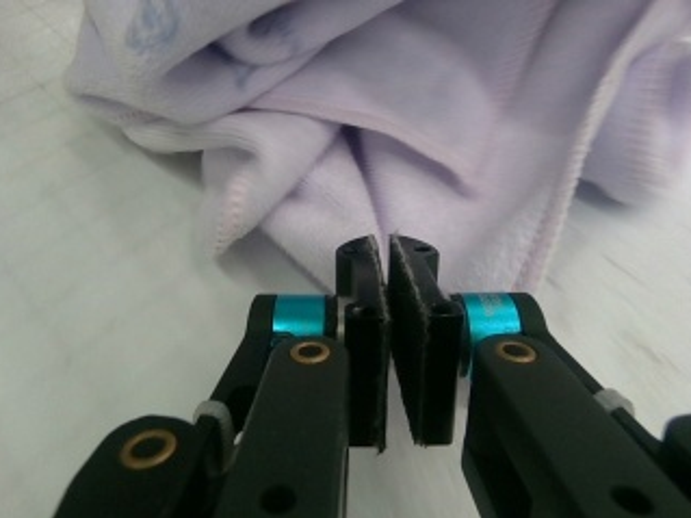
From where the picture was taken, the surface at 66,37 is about 0.210 m away.
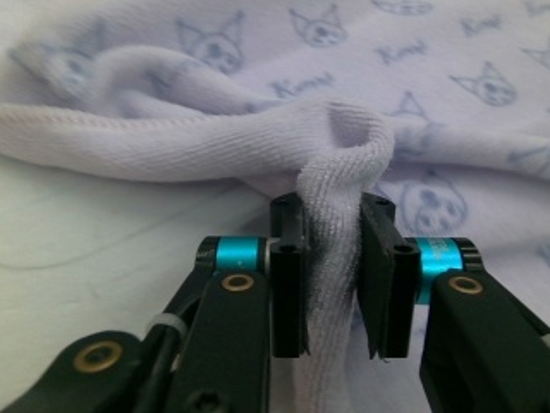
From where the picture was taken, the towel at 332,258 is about 0.090 m away.
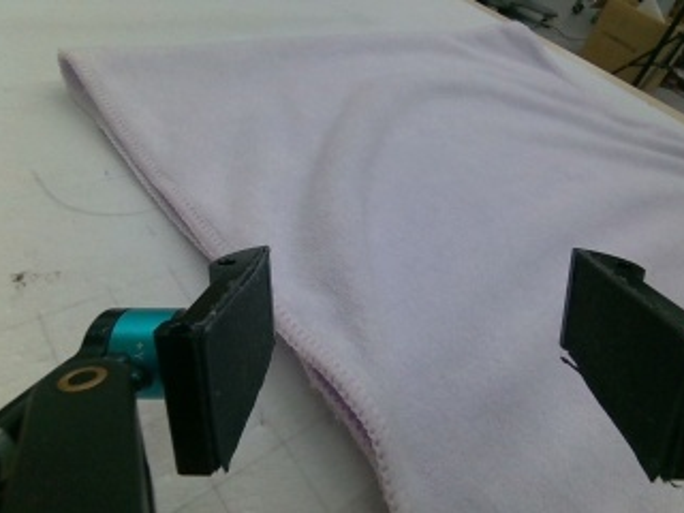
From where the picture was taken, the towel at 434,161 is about 0.254 m away.
